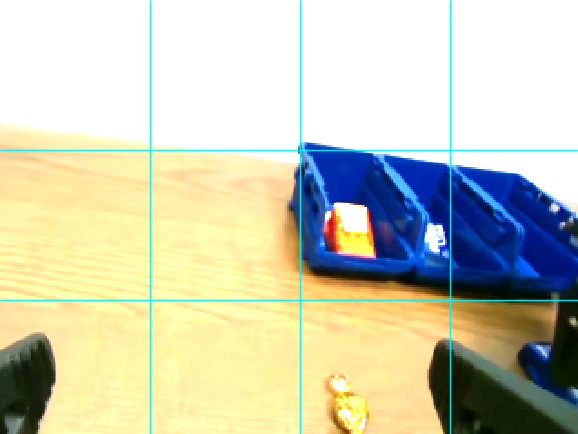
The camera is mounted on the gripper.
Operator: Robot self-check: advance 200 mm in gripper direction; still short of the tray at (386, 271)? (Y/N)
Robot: Y
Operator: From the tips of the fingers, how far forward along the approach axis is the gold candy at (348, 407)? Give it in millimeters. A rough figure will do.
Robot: 110 mm
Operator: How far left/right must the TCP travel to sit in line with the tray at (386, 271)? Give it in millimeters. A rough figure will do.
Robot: Right 134 mm
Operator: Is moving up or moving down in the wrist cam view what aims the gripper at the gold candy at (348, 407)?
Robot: Down
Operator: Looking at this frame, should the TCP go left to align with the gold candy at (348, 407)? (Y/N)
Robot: N
